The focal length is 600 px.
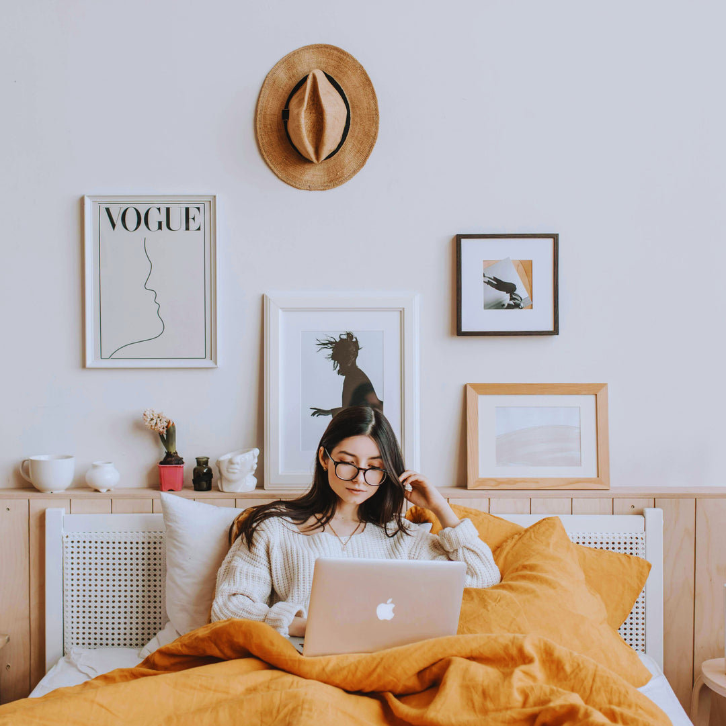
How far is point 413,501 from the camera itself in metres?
1.69

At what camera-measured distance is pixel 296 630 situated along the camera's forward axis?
4.64ft

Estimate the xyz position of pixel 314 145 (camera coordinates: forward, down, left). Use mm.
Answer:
(1919, -693, 155)

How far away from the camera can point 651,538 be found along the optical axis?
185cm

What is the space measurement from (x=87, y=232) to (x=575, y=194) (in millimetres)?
1587

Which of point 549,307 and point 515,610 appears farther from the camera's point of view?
point 549,307

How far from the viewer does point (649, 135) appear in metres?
1.97

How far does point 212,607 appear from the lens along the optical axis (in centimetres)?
158

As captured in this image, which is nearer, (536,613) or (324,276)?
(536,613)

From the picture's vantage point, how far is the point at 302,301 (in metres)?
1.94

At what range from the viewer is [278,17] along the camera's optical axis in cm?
194

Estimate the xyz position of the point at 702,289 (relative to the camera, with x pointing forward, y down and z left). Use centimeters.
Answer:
(199, -24, -112)

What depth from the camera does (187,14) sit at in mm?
1938

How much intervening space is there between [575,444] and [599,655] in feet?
2.20

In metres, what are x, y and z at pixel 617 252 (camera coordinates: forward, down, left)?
(1.98, -0.36, -0.84)

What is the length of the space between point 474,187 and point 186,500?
133 cm

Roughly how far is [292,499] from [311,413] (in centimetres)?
28

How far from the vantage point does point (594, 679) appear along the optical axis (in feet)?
3.91

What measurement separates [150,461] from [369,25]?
1.58 metres

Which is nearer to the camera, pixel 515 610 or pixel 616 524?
pixel 515 610

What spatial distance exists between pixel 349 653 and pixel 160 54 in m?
1.85
